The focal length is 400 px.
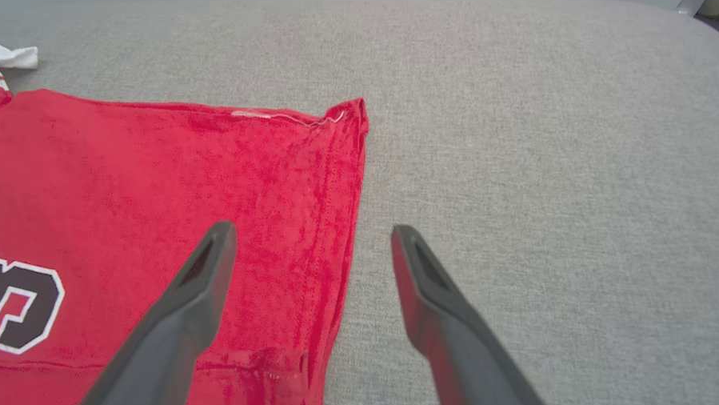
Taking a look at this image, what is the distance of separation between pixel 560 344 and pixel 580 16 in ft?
0.977

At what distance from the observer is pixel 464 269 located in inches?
8.03

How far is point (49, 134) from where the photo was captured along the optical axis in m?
0.239

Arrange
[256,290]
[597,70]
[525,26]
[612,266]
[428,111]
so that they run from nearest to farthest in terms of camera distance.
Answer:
1. [256,290]
2. [612,266]
3. [428,111]
4. [597,70]
5. [525,26]

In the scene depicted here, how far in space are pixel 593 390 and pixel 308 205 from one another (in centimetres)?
15.2

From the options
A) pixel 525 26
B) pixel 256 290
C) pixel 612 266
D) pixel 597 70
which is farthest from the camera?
pixel 525 26

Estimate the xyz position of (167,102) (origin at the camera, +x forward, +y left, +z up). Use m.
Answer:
(0.251, 0.131, 0.068)

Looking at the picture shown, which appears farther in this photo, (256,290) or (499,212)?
(499,212)

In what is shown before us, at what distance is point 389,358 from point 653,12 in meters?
0.404

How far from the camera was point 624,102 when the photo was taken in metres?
0.286

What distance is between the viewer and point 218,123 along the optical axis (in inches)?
9.65

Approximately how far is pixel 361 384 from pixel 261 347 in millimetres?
47

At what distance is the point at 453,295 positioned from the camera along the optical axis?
8.4 centimetres

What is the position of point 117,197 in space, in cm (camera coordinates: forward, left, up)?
(21.3, 14.3, 0.3)

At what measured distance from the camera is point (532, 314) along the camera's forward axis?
0.194m

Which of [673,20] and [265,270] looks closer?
[265,270]

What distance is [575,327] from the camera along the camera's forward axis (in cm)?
19.2

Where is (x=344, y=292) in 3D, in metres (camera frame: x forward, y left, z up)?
(0.191, 0.008, -0.043)

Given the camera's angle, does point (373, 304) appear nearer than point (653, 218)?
Yes

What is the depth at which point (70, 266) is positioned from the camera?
0.190 meters

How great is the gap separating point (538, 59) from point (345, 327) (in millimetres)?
248

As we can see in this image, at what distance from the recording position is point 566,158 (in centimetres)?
25.1

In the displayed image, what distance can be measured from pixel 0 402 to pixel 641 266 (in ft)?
1.038
